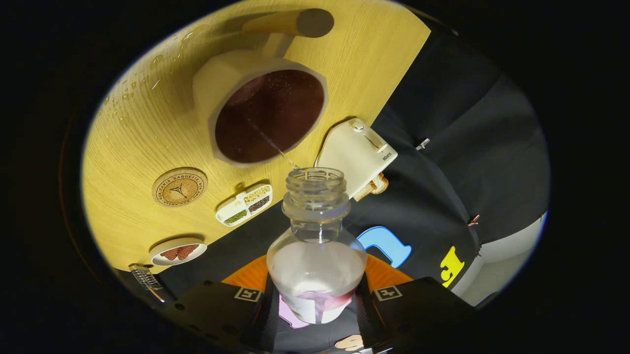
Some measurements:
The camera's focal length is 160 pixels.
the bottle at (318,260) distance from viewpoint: 0.083 m
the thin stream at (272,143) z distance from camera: 0.128 m
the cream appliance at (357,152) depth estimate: 0.360 m
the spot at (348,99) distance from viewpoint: 0.301 m
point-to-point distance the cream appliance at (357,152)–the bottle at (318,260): 0.320 m
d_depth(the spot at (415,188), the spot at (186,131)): 0.697 m
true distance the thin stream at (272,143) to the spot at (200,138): 0.108 m
